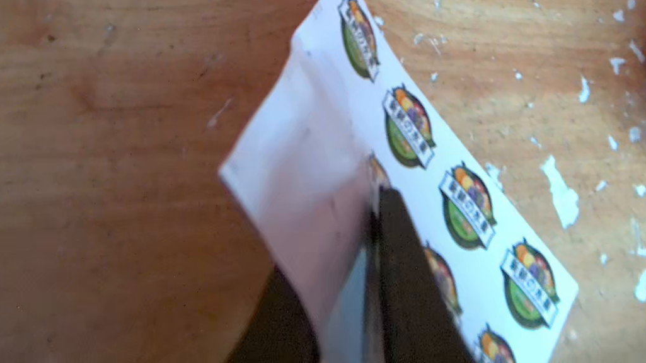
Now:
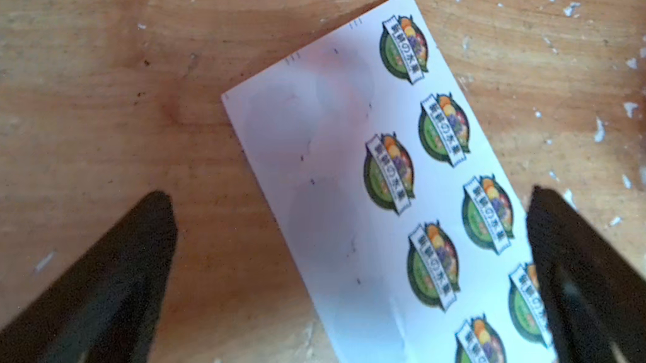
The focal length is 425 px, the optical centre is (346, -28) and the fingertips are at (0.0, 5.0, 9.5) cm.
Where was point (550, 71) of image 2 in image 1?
[531, 27]
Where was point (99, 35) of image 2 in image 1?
out of view
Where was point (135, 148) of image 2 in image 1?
[39, 141]
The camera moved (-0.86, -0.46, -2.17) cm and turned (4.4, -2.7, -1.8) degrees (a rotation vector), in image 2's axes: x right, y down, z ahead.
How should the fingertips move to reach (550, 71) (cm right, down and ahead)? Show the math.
Match in image 1: (531, 27)
Lens distortion: small
With the camera's turn undone = (531, 27) rotated by (-4.4, 2.7, 1.8) degrees = (556, 69)
Disparity in x = 556 - 550 = 6 px, too small to triangulate
Depth ≈ 16.4 cm
Right of the camera ≈ 7.9 cm
Down from the camera ≈ 3.6 cm
Offset = (right, down, depth) - fingertips = (7.9, 3.6, 16.4) - (0.0, 5.0, 9.5) = (7.9, -1.4, 6.9) cm
Would the fingertips close on that exact spot? no
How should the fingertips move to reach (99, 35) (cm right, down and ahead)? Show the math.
Match in image 1: out of view, so can't triangulate
Depth ≈ 13.0 cm
Right of the camera = (x - centre x) · depth / focal length = (99 - 346) · 13.0 / 425 = -7.6 cm
Down from the camera = (y - centre y) · depth / focal length = (35 - (-28)) · 13.0 / 425 = 1.9 cm
Offset = (right, down, depth) - fingertips = (-7.6, 1.9, 13.0) - (0.0, 5.0, 9.5) = (-7.6, -3.1, 3.5) cm
Would the fingertips close on that exact spot? no
